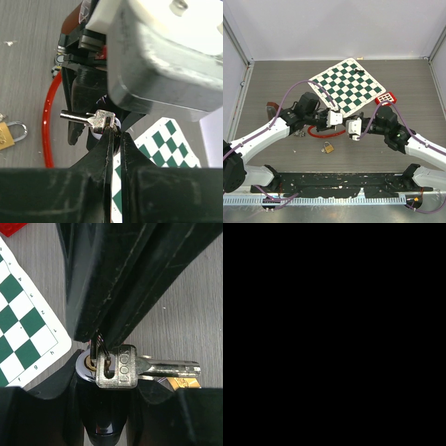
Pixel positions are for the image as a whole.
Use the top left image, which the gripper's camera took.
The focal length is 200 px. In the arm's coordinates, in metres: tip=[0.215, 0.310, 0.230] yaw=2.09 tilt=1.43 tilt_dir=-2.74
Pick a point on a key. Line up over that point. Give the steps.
Key: pixel (102, 120)
Going straight down, the gripper lands at: (23, 176)
Gap right in the picture ≈ -0.008 m, after correcting for the viewing angle (in raw pixels, the point is right of the landing spot)
Gap up in the picture ≈ 0.013 m
Picture right, in the arm's axes = (cos(yaw), sin(yaw)) = (cos(2.09), sin(2.09)) = (-0.496, 0.868)
Picture up, in the arm's axes = (-sin(yaw), cos(yaw)) = (-0.868, -0.496)
Move = gap right * picture right + gap up * picture up = -0.008 * (-0.496, 0.868) + 0.013 * (-0.868, -0.496) = (-0.007, -0.013) m
Target = tip + move = (0.215, 0.310) + (-0.007, -0.013) = (0.208, 0.297) m
Distance to move = sqrt((-0.007)^2 + (-0.013)^2) = 0.015 m
Lined up before moving (within 0.02 m)? 0.015 < 0.02, so yes
